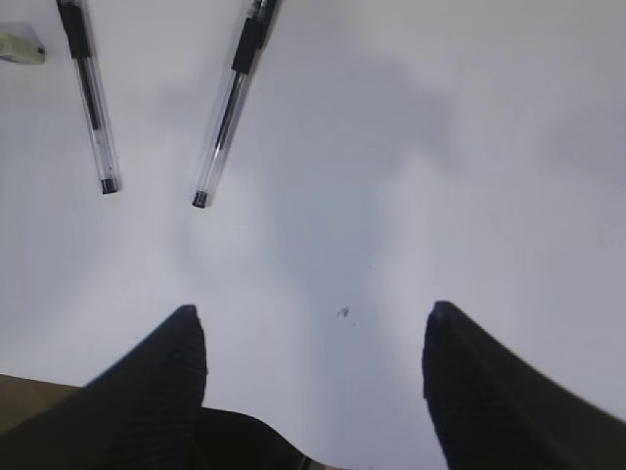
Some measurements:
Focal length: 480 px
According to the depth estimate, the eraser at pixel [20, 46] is 11 inches from the camera.
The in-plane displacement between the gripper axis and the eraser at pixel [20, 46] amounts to 6 inches to the left and 2 inches up.
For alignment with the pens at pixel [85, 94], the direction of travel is left.
